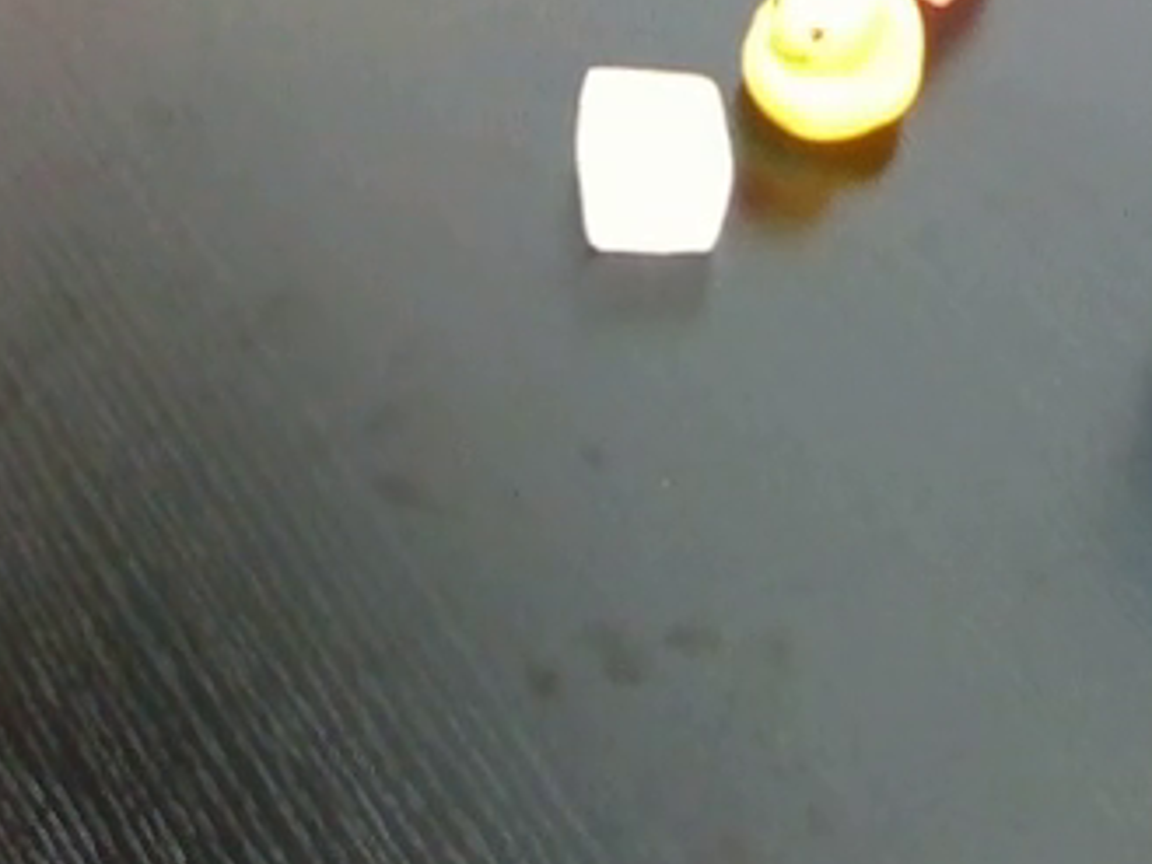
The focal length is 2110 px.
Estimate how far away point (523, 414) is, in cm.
52.3
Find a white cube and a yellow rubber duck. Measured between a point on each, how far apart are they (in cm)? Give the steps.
White cube: pixel (653, 124), depth ~ 56.0 cm
Yellow rubber duck: pixel (831, 50), depth ~ 58.6 cm
Difference in the image plane ~ 5.5 cm
Depth difference = 58.6 - 56.0 = 2.6 cm
Total distance = sqrt(difference in the image plane**2 + depth difference**2) = sqrt(5.5**2 + 2.6**2) = 6.1 cm
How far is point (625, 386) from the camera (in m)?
0.533
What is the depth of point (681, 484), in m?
0.521
